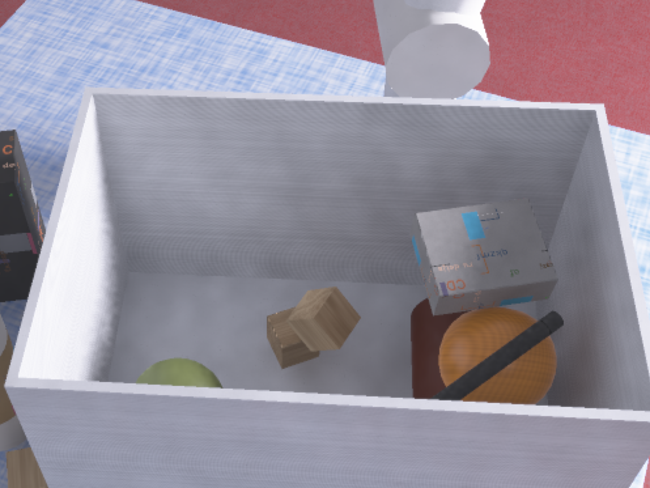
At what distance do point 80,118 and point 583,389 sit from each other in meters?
0.41

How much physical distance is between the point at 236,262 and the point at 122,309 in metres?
0.11

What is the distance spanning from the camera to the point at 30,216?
0.80 metres

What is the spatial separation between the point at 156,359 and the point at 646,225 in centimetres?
47.7

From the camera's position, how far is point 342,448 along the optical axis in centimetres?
59.3

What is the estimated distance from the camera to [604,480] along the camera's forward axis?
24.11 inches

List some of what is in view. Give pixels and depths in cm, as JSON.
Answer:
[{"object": "marker", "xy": [501, 357], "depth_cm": 64.7}]

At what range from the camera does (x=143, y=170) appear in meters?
0.78

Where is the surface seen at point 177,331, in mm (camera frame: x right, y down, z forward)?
(-130, 77, 840)

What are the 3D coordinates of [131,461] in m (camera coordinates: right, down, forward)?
(-0.126, 0.141, 0.619)

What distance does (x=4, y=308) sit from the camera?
853mm

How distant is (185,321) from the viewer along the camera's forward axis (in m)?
0.85

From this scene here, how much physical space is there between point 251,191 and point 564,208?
0.25 metres

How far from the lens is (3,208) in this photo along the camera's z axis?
765 mm

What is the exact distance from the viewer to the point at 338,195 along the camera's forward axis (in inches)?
31.20
